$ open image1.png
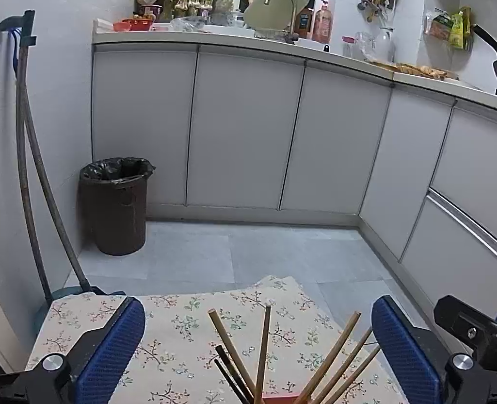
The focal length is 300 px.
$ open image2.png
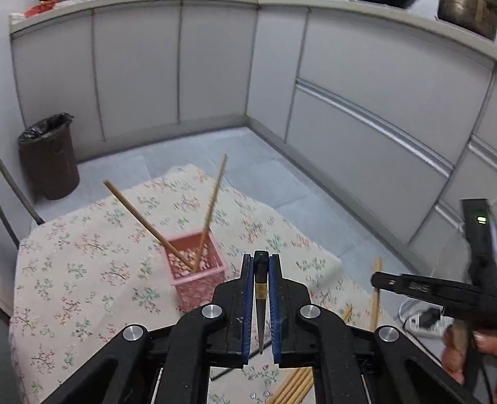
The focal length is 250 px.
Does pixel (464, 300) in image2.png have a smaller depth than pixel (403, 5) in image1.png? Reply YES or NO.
YES.
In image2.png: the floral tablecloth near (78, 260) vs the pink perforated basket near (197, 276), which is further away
The floral tablecloth.
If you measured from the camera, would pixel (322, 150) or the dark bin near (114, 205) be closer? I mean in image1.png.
The dark bin near (114, 205).
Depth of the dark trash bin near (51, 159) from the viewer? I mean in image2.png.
759 millimeters.
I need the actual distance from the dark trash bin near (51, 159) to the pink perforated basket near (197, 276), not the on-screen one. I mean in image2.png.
886 millimeters.
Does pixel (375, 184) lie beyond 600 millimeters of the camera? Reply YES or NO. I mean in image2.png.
YES.
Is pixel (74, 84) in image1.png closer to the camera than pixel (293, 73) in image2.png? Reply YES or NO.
YES.
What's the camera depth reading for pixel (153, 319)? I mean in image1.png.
457 millimeters.
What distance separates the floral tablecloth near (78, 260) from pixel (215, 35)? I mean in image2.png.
1127 millimeters.
